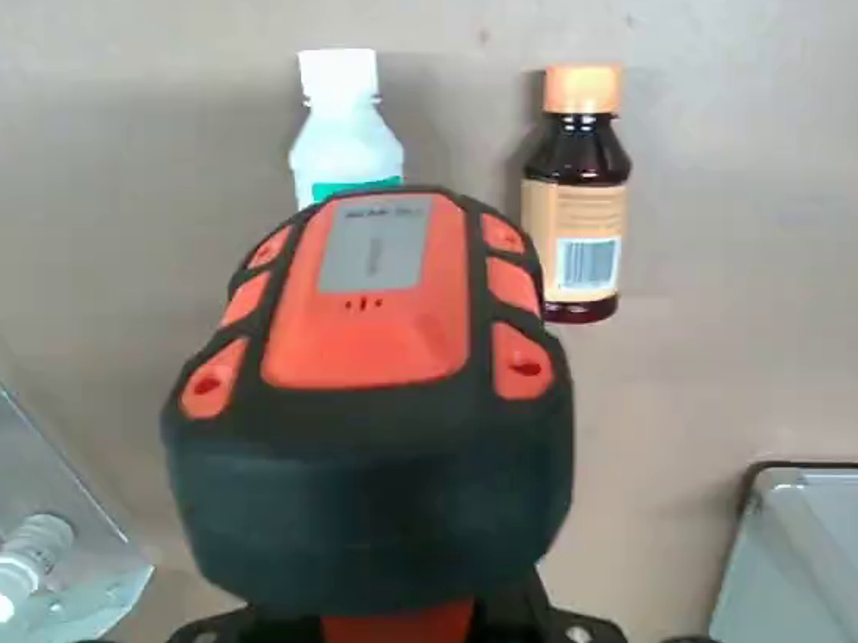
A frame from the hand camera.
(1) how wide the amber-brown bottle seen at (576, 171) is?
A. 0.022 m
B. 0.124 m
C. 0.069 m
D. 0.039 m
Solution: D
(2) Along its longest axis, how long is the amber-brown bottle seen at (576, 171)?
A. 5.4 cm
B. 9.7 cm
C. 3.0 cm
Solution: B
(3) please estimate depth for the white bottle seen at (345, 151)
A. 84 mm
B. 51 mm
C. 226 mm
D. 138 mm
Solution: C
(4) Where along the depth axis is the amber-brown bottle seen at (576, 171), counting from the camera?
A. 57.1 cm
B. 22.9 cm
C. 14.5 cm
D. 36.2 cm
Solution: B
